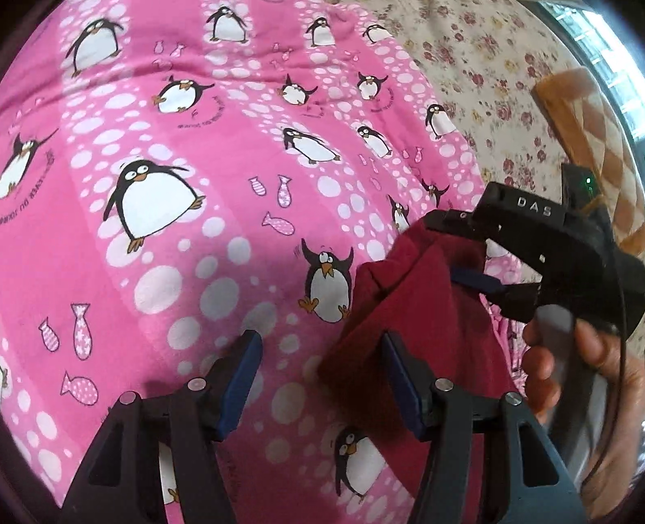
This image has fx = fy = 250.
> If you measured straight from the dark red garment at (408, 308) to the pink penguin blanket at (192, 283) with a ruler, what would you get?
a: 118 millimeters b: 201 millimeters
a
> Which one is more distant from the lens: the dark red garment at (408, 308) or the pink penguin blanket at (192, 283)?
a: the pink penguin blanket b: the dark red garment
b
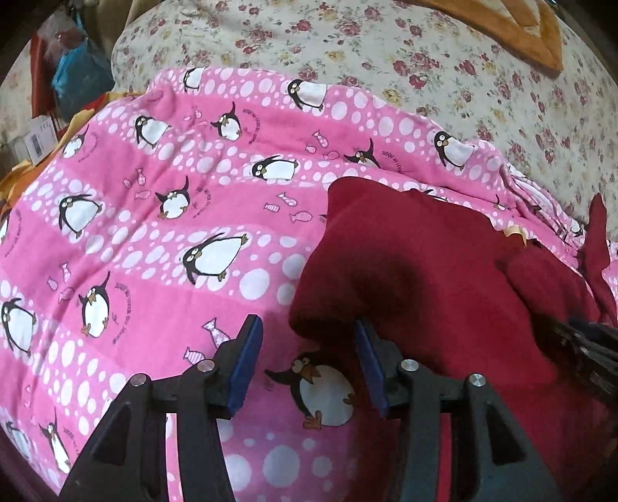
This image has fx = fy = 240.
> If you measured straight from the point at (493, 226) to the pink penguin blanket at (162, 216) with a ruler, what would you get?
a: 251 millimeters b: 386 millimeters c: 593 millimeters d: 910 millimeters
b
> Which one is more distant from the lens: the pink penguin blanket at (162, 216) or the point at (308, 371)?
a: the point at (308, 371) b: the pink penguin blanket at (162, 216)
b
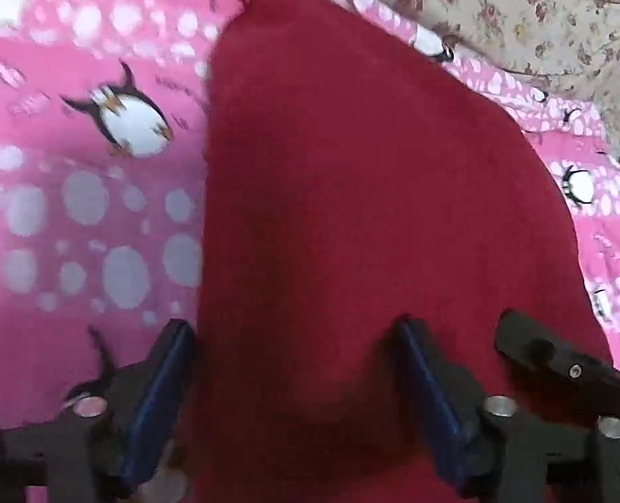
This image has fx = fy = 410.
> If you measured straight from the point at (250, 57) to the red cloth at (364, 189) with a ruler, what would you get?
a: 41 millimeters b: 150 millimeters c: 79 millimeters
c
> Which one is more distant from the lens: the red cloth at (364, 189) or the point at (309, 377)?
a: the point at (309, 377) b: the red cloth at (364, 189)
b
